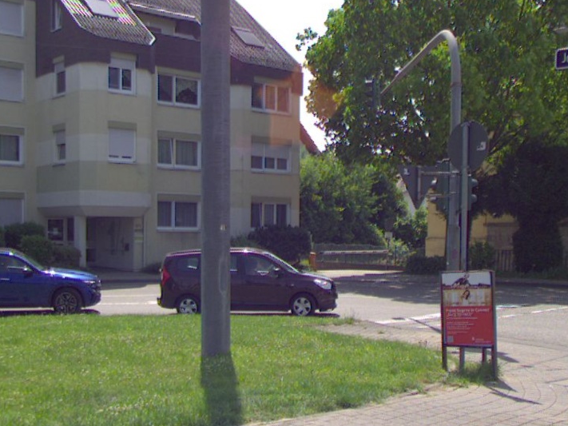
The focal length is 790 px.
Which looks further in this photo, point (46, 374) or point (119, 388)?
point (46, 374)

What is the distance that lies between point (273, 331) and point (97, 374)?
198 inches

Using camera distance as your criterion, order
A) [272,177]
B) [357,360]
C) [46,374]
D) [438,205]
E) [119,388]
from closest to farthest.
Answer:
1. [119,388]
2. [46,374]
3. [357,360]
4. [438,205]
5. [272,177]

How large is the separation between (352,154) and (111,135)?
9.83 m

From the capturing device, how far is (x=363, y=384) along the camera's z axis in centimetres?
747

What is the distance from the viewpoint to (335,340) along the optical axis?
1210 centimetres

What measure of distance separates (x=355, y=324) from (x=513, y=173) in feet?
57.6

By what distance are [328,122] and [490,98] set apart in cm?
612

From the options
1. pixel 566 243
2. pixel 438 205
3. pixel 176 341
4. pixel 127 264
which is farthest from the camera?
pixel 127 264

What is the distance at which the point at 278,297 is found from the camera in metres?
18.9

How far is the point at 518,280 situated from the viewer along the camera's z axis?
1146 inches

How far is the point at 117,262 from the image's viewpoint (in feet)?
115

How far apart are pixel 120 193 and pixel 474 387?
25.5 m

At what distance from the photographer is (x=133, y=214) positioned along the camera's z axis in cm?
3302

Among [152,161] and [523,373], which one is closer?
[523,373]

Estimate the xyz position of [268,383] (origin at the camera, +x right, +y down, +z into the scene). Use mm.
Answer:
(-155, 1609, 7714)

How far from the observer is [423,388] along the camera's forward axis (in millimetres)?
7747

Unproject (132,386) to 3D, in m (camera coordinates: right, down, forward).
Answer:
(-1.53, 1.68, 7.82)

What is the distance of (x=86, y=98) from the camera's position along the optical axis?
1243 inches

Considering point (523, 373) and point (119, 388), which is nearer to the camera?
point (119, 388)

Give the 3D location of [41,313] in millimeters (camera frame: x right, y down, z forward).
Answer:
(-5470, 2183, 17542)

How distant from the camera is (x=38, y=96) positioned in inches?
1357

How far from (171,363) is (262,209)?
2804 centimetres
